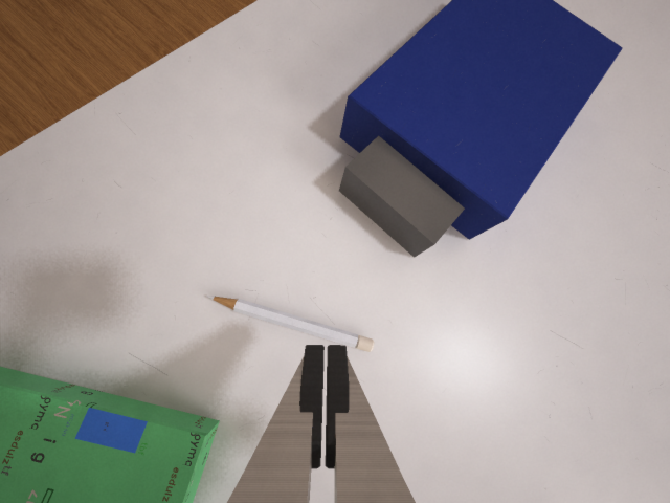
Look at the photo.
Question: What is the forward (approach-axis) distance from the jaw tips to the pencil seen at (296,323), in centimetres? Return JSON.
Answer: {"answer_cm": 5.2}

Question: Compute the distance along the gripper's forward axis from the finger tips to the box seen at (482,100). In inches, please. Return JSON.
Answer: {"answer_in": 4.7}

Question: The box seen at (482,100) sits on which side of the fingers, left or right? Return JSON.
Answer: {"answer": "right"}

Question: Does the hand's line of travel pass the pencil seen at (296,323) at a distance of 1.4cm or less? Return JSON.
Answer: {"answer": false}

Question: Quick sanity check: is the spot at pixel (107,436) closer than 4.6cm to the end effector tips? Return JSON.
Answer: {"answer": false}

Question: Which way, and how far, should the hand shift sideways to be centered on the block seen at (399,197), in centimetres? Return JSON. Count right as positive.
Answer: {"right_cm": 4.0}

